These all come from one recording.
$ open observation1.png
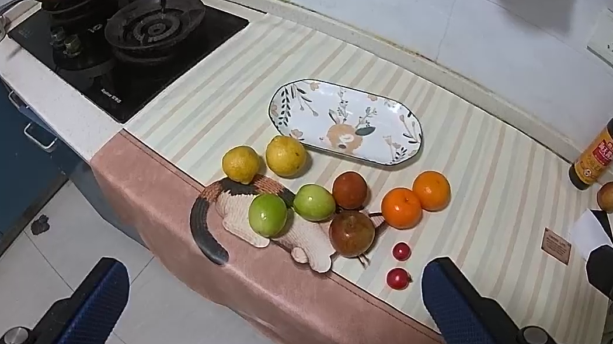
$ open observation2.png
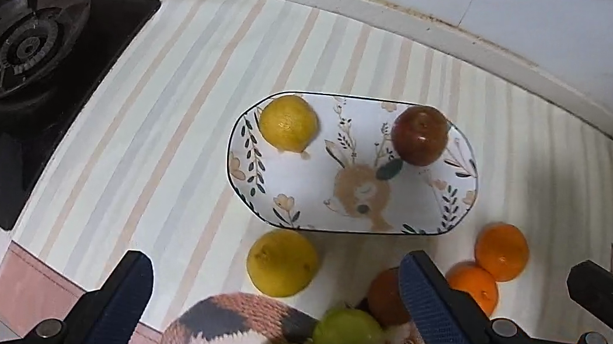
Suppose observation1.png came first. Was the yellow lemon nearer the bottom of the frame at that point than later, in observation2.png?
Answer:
No.
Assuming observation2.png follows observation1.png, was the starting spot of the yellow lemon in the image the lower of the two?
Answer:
No.
